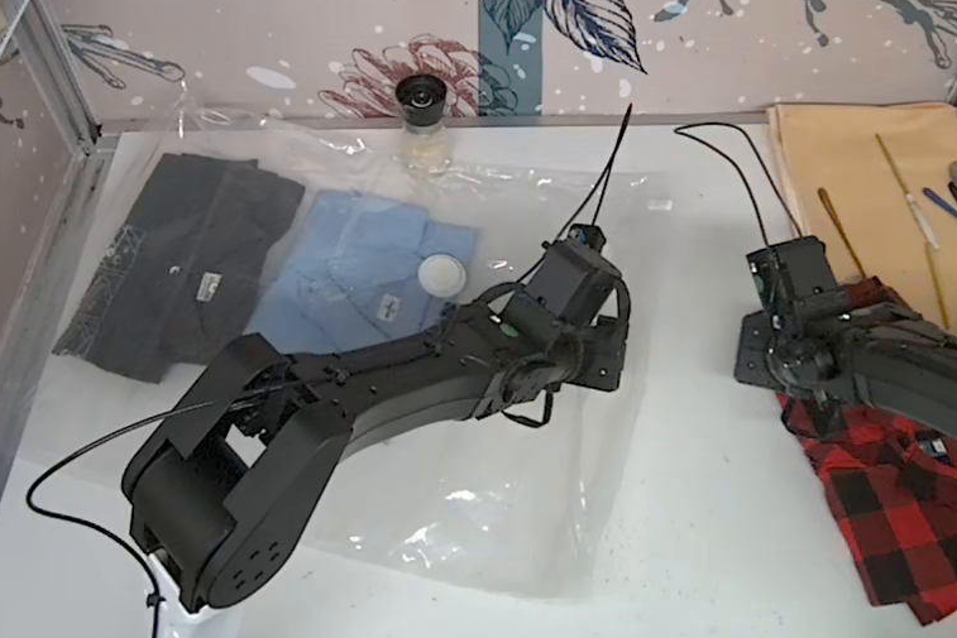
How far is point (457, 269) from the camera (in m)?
1.047
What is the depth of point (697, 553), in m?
0.870
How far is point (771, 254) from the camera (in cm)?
77.2
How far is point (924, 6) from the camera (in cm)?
119.1
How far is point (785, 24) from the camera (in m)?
1.200
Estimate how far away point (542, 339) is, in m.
0.735
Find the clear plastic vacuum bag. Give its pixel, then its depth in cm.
(329, 238), 105.3 cm
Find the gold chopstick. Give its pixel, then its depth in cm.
(932, 244), 109.3 cm
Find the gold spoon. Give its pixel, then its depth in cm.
(826, 206), 114.0 cm
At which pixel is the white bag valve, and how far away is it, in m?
(438, 274), 1.043 m
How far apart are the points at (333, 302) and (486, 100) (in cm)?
39.6
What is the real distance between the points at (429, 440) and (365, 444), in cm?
38.0
